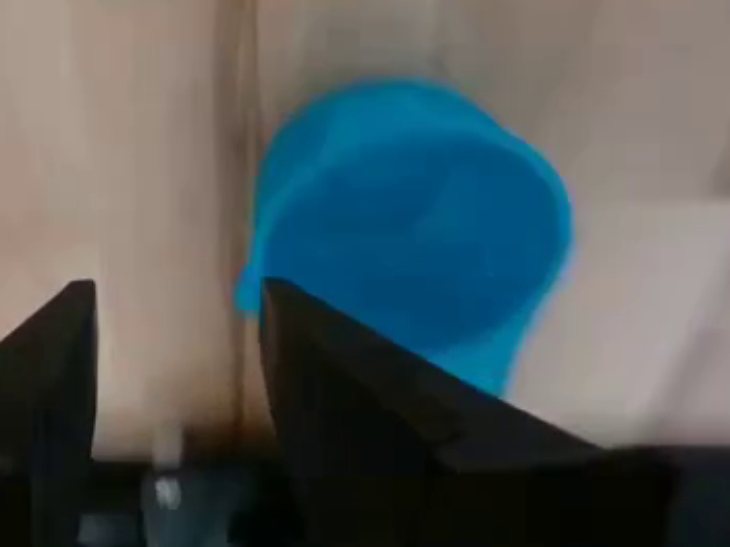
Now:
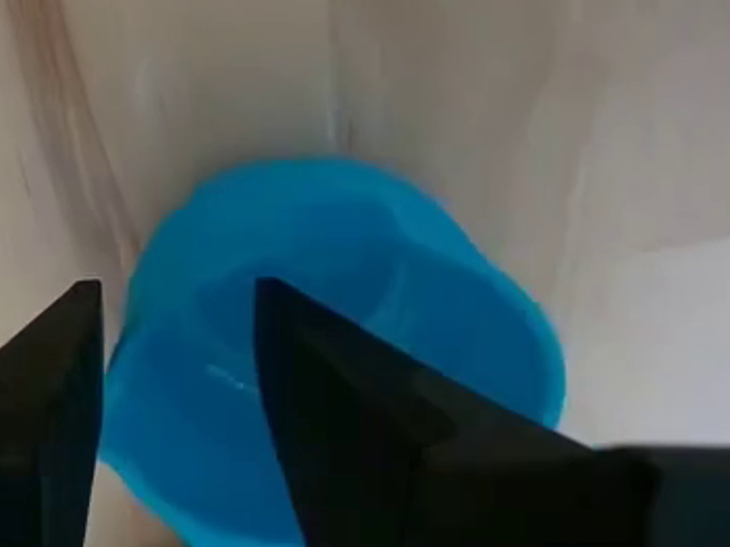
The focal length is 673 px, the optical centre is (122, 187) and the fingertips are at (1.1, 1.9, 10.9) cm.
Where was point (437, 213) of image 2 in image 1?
[491, 123]
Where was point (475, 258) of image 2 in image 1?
[516, 143]
